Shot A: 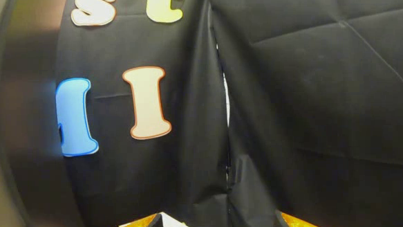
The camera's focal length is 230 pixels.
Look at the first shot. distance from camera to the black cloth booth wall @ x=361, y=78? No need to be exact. 384mm
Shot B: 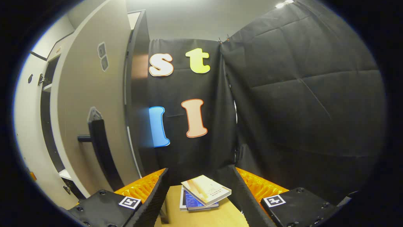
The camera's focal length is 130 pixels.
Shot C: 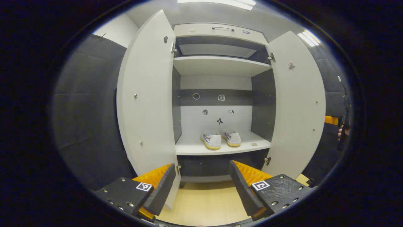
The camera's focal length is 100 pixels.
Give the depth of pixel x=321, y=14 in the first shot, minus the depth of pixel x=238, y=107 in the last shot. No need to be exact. -307mm
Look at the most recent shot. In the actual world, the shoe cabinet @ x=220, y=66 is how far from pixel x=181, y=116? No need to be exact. 498mm
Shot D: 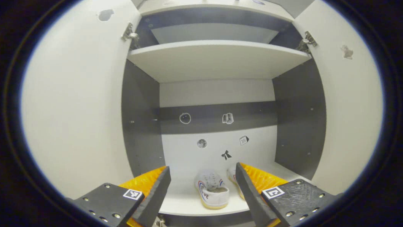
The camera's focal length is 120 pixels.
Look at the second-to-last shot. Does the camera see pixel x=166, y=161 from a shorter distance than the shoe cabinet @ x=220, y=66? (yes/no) yes
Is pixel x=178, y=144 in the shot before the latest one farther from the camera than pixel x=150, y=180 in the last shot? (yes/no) yes
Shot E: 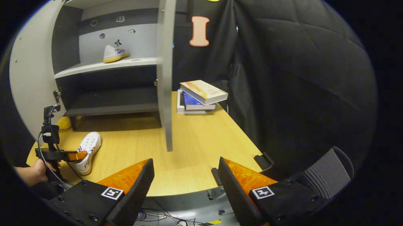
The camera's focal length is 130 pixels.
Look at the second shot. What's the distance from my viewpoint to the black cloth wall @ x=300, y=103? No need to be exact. 423mm
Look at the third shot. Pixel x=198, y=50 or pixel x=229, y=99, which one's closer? pixel x=198, y=50
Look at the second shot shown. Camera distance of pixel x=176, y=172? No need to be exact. 813mm
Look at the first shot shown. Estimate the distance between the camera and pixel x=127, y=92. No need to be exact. 794mm
